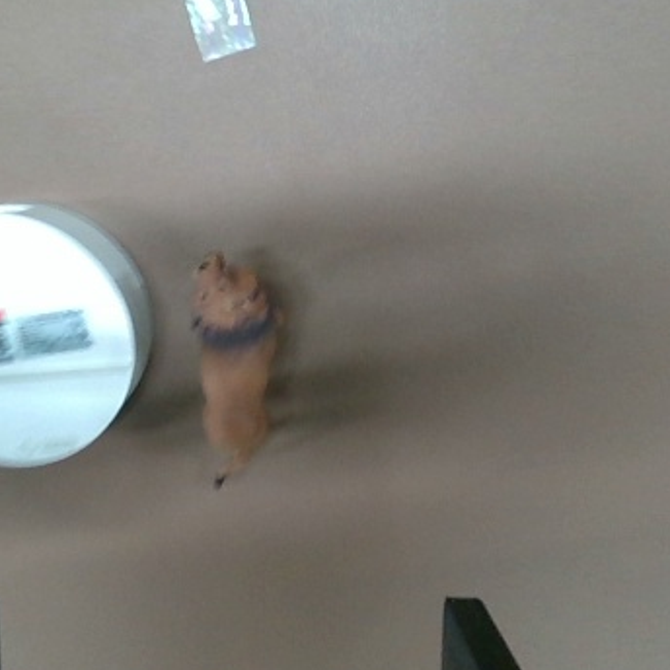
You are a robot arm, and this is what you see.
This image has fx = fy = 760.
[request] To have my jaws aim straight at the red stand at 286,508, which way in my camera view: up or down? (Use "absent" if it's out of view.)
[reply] absent
